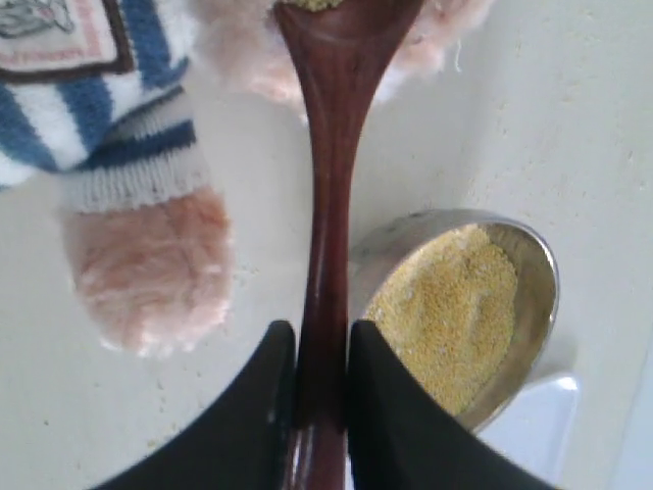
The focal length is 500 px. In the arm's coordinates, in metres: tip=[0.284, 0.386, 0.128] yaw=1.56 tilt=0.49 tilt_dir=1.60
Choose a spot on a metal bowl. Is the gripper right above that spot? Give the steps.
Metal bowl: pixel (391, 244)
Going straight down, the gripper lands at: (182, 204)
Offset right in the image ≈ 0.079 m
Offset up in the image ≈ -0.014 m
Image right, in the arm's axes = (cos(yaw), sin(yaw)) = (cos(1.56), sin(1.56)) = (0.011, 1.000)
Image up, in the arm's axes = (-sin(yaw), cos(yaw)) = (-1.000, 0.011)
Move = offset right × image right + offset up × image up = 0.079 × (0.011, 1.000) + (-0.014) × (-1.000, 0.011) = (0.015, 0.079) m
New position = tip + move = (0.284, 0.386) + (0.015, 0.079) = (0.299, 0.465) m
Length of the move = √(0.015² + 0.079²) = 0.080 m
Lined up (within 0.02 m)? 0.080 ≥ 0.02, so no
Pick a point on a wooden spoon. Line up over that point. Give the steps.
Wooden spoon: pixel (343, 46)
Going straight down, the gripper lands at: (182, 204)
Offset right in the image ≈ 0.009 m
Offset up in the image ≈ 0.070 m
Image right, in the arm's axes = (cos(yaw), sin(yaw)) = (cos(1.56), sin(1.56)) = (0.011, 1.000)
Image up, in the arm's axes = (-sin(yaw), cos(yaw)) = (-1.000, 0.011)
Move = offset right × image right + offset up × image up = 0.009 × (0.011, 1.000) + 0.070 × (-1.000, 0.011) = (-0.070, 0.010) m
New position = tip + move = (0.284, 0.386) + (-0.070, 0.010) = (0.214, 0.396) m
Length of the move = √((-0.070)² + 0.010²) = 0.071 m
Already lined up (within 0.02 m)? 0.071 ≥ 0.02, so no
